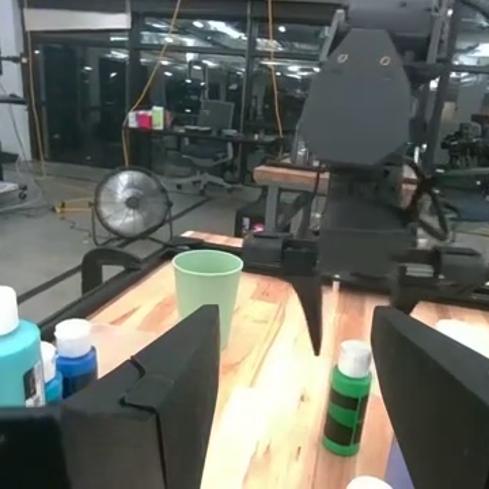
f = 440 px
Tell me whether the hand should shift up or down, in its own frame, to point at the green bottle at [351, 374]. For pointing at the green bottle at [351, 374], the required vertical shift in the end effector's frame is down.
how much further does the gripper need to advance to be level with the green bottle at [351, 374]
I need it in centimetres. About 21.5 cm.
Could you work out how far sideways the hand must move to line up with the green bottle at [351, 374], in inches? For the green bottle at [351, 374]: 2.3 in to the right.
